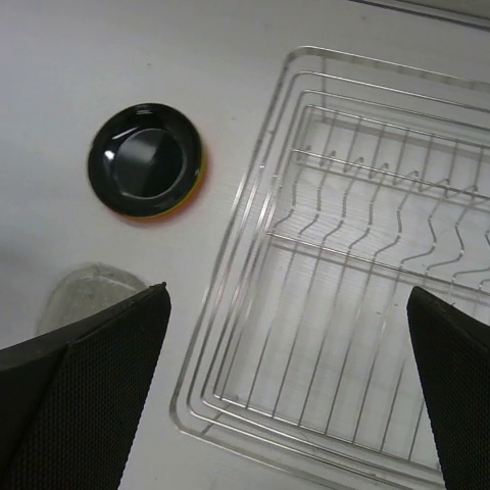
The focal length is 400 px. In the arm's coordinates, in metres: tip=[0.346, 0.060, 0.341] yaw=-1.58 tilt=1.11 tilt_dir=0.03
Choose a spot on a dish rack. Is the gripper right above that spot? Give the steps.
Dish rack: at (396, 178)
Going straight down, the gripper lands at: (323, 327)
Error right in the image ≈ 0.090 m
Error up in the image ≈ 0.181 m
Image right, in the arm's axes = (cos(yaw), sin(yaw)) = (cos(-1.58), sin(-1.58)) = (-0.009, -1.000)
Image up, in the arm's axes = (-sin(yaw), cos(yaw)) = (1.000, -0.009)
Move = error right * image right + error up * image up = 0.090 * (-0.009, -1.000) + 0.181 * (1.000, -0.009) = (0.180, -0.092) m
Target = tip + move = (0.346, 0.060) + (0.180, -0.092) = (0.526, -0.032) m
Distance to move = sqrt(0.180^2 + (-0.092)^2) = 0.202 m
Lined up (within 0.02 m)? 0.202 >= 0.02, so no
